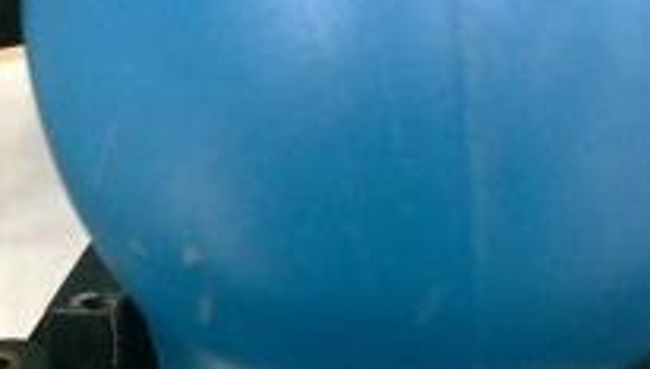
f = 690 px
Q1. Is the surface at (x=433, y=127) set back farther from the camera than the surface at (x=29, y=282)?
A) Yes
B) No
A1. B) No

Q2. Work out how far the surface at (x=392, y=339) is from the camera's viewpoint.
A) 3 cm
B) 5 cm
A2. B) 5 cm

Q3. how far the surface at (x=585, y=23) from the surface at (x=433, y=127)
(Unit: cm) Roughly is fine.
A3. 1 cm

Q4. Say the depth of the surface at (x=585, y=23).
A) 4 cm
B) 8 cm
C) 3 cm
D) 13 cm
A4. A) 4 cm

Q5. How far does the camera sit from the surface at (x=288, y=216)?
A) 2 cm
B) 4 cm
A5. B) 4 cm

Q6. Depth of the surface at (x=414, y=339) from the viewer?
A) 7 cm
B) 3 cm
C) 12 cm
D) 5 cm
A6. D) 5 cm

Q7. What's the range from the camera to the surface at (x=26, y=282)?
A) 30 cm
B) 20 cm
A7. A) 30 cm

